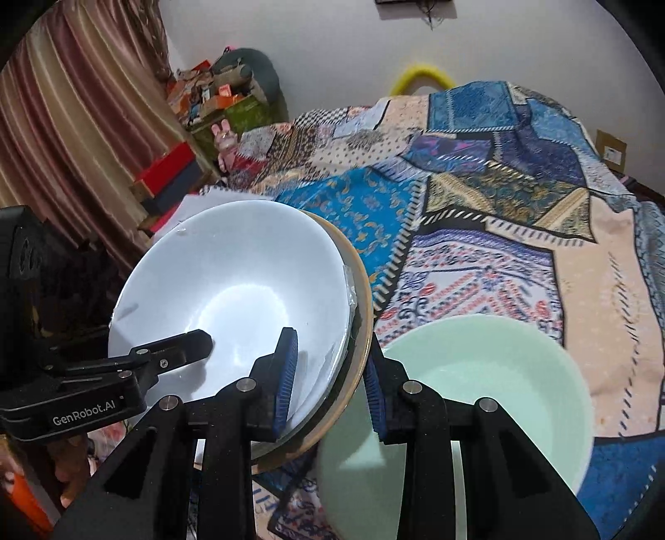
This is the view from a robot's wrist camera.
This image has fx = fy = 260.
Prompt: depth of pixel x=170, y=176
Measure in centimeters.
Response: ~82.3 centimetres.

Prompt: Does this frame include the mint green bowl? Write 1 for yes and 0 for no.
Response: 1

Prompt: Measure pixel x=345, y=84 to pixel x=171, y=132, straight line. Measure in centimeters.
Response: ~113.5 centimetres.

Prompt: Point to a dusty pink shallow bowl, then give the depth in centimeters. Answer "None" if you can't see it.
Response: None

